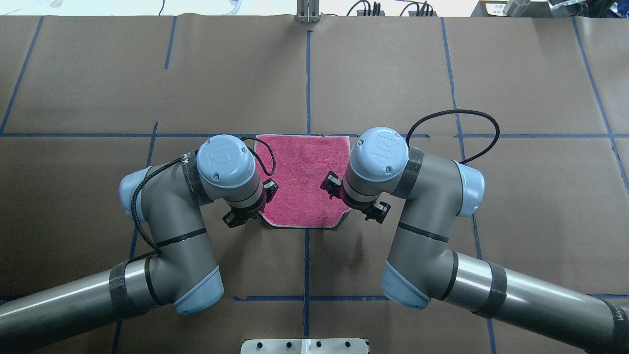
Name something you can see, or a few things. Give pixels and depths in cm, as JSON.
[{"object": "aluminium frame post", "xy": [307, 11], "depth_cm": 99.1}]
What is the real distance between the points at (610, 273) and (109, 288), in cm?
100.8
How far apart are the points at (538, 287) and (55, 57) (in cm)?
126.4
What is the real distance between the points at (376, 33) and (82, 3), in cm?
101.8
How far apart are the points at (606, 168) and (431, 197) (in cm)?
69.0
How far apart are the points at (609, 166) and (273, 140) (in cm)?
85.5
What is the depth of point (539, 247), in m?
0.80
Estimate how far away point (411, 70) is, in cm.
97.5
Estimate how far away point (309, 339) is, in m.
0.71
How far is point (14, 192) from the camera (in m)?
0.83
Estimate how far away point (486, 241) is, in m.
0.80
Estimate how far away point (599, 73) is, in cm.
97.7
